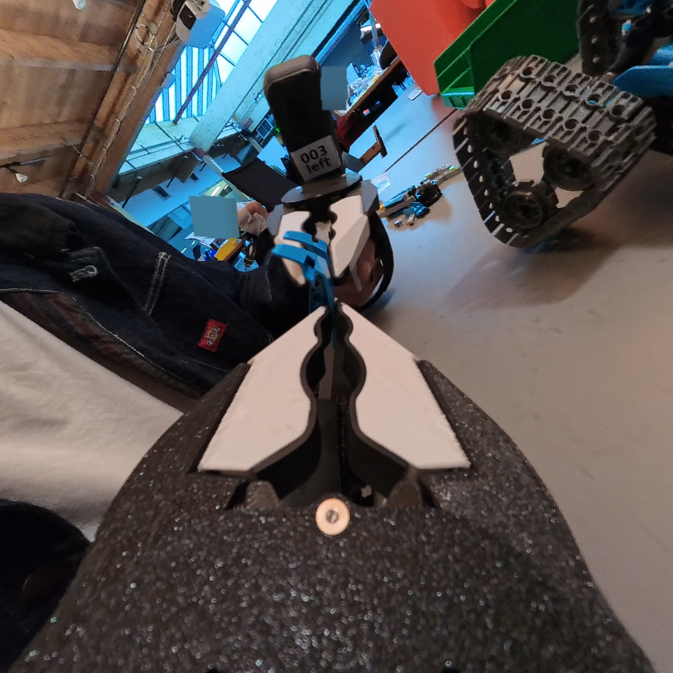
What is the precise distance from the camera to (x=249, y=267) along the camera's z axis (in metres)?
3.320

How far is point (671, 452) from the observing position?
4.27 inches

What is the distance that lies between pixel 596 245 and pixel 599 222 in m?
0.024

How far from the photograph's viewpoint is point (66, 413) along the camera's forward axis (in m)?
0.240

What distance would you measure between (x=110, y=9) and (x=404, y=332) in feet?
19.060

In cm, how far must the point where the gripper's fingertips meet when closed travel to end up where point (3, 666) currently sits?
27.7

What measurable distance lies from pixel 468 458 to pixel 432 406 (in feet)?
0.053

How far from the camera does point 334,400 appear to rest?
0.798 ft

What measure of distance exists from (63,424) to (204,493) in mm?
271

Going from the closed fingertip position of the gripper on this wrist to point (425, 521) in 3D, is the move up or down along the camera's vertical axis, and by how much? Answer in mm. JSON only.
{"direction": "down", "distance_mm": 48}

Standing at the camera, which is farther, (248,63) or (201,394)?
(248,63)

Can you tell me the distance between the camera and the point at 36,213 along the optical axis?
28.7cm

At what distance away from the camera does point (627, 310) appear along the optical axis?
149mm

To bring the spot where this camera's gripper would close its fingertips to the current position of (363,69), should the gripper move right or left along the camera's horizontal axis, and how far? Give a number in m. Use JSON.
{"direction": "right", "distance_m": 0.380}

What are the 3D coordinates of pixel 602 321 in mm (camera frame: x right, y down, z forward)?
(145, -8, 154)

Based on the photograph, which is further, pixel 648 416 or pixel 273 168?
pixel 273 168

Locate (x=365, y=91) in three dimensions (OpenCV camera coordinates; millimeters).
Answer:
(237, -1980, 2283)

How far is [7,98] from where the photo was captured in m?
3.205

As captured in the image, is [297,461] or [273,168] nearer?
[297,461]

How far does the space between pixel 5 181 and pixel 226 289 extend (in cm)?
571.0

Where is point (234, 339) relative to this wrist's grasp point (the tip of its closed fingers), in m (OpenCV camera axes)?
(-0.133, 0.019, 0.216)

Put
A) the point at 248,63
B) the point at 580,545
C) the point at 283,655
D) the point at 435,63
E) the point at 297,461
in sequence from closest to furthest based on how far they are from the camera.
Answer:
1. the point at 283,655
2. the point at 297,461
3. the point at 580,545
4. the point at 435,63
5. the point at 248,63

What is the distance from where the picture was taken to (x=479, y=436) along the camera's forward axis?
0.231ft

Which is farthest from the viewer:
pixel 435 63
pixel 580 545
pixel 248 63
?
pixel 248 63

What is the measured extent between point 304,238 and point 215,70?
699.5 centimetres

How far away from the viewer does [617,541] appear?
0.341ft

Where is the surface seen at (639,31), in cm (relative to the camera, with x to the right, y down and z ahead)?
(15.1, -15.2, 14.0)
